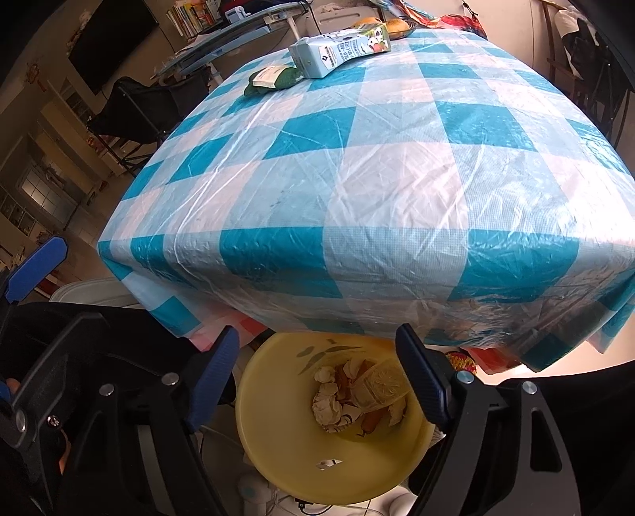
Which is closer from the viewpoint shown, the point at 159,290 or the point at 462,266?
the point at 462,266

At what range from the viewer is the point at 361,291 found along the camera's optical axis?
115 millimetres

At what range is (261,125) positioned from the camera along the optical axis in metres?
0.17

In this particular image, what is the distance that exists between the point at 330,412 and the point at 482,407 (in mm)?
400

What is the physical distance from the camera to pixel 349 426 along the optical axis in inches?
14.85

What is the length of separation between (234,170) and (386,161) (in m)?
0.10

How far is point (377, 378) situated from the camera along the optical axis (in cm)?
29.4

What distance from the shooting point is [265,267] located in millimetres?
111

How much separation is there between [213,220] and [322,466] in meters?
0.33

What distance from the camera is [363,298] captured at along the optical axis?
0.406 feet

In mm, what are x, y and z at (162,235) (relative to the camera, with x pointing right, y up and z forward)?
(-102, 20, 136)

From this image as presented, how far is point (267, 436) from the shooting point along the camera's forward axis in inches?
9.65

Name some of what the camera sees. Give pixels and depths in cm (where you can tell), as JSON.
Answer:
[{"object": "milk carton", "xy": [337, 56]}, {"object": "blue checked table", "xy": [357, 167], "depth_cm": 10.7}, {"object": "white label", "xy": [272, 79], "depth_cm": 19.3}, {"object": "yellow bin", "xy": [286, 441], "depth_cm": 27.1}]

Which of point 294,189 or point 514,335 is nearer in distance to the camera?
point 294,189

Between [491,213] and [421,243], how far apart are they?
0.03 metres

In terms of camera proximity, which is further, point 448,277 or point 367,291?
point 367,291

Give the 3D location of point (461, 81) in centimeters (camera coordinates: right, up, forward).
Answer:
(11.7, 15.0, 12.9)

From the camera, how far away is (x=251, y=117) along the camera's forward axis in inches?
7.40
